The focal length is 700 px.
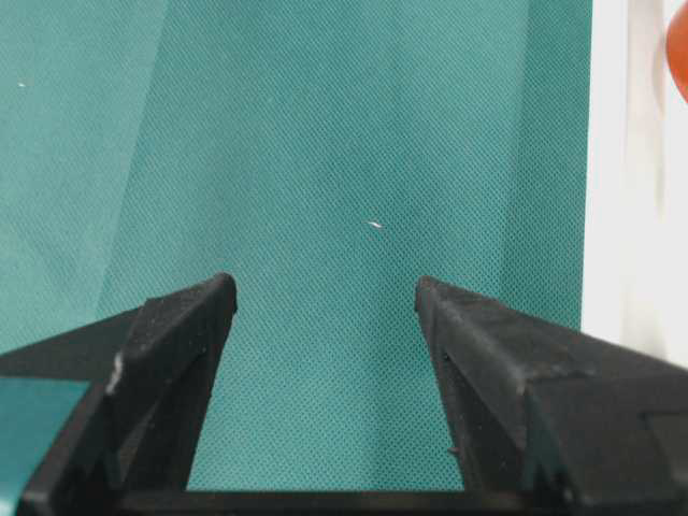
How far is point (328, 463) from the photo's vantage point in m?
0.214

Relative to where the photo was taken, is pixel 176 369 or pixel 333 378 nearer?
pixel 176 369

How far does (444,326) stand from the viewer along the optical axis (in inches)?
5.43

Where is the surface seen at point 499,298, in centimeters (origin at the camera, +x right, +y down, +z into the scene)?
(5.3, 1.0, 23.0)

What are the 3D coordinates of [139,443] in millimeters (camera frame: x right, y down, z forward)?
(-34, 30, 118)

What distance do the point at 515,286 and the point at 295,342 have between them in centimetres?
7.5

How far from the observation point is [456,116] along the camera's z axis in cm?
24.7

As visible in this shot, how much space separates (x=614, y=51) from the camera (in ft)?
0.802

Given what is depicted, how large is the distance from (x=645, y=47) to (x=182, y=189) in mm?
173

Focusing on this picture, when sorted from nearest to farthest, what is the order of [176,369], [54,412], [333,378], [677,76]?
1. [54,412]
2. [176,369]
3. [333,378]
4. [677,76]

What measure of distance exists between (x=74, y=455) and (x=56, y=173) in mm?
177

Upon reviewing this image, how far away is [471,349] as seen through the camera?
0.121 meters

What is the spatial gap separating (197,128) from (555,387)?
183 mm

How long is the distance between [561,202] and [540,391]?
0.162m

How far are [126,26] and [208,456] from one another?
0.154 meters

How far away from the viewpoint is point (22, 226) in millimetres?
230

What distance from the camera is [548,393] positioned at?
3.48 inches

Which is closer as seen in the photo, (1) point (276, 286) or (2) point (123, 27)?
(1) point (276, 286)

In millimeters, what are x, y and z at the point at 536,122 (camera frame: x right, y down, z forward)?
(70, -52, 247)

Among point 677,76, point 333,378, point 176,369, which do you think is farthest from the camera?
point 677,76

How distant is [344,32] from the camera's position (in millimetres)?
254

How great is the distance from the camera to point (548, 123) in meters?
0.247

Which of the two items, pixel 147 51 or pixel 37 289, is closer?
pixel 37 289
